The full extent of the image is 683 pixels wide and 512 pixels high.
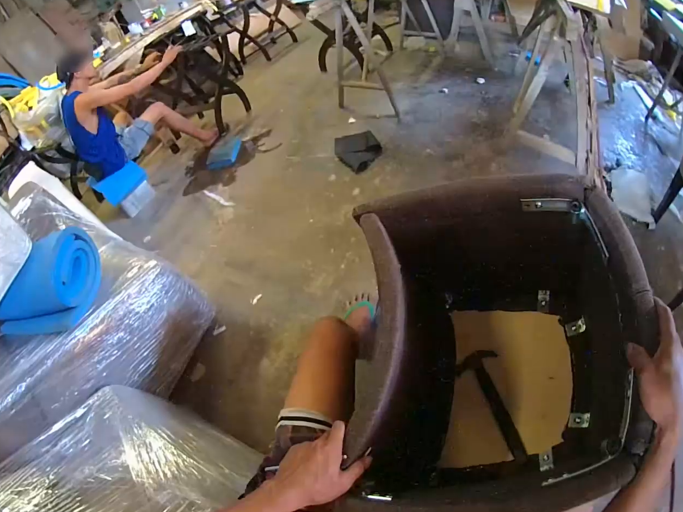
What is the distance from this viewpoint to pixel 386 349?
1.477ft

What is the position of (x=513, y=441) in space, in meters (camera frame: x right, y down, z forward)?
(0.379, 0.372, 0.554)

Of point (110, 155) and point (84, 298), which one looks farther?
point (110, 155)

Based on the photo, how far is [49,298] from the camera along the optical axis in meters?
0.67

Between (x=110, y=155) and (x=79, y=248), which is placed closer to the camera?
(x=79, y=248)

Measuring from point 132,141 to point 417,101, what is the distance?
1.65 m

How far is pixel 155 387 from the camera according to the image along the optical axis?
0.98 metres

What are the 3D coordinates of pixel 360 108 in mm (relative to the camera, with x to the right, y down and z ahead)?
(140, -865, 1841)

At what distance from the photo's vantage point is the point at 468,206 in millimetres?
573

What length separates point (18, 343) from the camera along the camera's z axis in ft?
1.97

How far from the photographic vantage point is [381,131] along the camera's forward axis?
1.69 m

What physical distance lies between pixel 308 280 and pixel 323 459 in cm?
91.3

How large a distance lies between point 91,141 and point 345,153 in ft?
4.49

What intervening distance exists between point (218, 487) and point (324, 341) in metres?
0.37

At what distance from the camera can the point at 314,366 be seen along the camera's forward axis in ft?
1.92

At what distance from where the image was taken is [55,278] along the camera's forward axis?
2.216ft

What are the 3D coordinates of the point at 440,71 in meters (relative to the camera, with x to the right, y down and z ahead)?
(0.796, -1.363, 2.163)

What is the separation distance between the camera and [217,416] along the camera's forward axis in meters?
1.00

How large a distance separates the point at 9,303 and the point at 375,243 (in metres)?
1.04

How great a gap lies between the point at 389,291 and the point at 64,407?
0.91 metres
